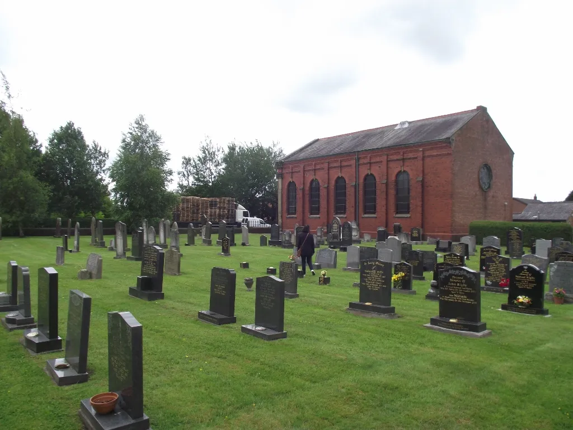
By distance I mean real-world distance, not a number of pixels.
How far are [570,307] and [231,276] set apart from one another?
8.34 metres

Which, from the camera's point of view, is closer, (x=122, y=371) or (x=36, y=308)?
(x=122, y=371)

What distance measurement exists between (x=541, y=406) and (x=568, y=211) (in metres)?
52.3

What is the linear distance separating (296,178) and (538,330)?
37.7 metres

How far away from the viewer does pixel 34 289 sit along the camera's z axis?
11773 millimetres

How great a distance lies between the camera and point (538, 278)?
10.1m

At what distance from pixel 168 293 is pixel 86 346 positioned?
6221 mm

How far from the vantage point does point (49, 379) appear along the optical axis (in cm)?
585

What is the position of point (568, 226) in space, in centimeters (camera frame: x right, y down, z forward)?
(1737, 71, 2798)

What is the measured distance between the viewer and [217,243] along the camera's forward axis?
28.4 m

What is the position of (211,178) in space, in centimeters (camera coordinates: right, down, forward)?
(-1163, -558, 7031)

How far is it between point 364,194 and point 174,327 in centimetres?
3268

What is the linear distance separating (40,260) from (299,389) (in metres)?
17.0

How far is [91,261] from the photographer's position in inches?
563

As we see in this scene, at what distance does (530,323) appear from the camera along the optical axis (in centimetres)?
937

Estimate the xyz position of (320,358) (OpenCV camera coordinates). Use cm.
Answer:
(52, 215, 683)

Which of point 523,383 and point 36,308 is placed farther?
point 36,308

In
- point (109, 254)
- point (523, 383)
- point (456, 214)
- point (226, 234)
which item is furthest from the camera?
point (456, 214)

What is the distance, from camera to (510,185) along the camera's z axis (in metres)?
39.4

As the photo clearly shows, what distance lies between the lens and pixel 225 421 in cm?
481

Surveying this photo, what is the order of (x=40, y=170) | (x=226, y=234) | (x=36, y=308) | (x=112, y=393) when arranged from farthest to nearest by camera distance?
1. (x=40, y=170)
2. (x=226, y=234)
3. (x=36, y=308)
4. (x=112, y=393)

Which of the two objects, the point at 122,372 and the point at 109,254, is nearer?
the point at 122,372

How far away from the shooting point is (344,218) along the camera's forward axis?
41.1m
